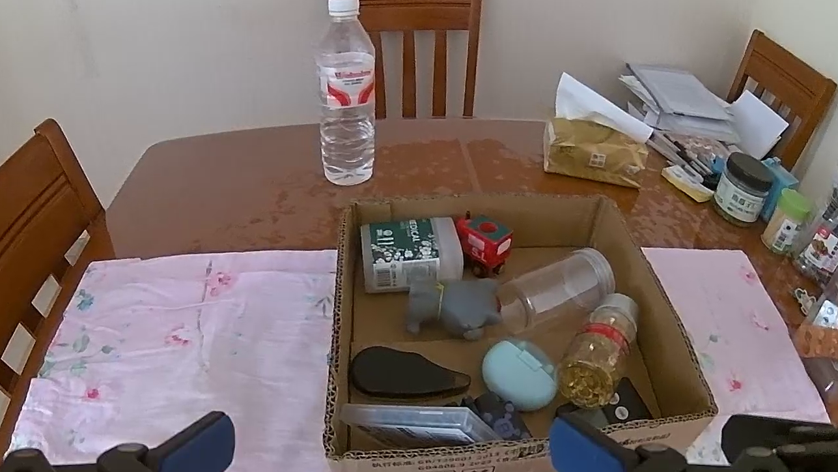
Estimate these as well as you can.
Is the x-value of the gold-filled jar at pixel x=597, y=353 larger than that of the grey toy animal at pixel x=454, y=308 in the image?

Yes

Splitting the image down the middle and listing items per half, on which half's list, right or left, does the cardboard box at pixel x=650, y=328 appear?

Right

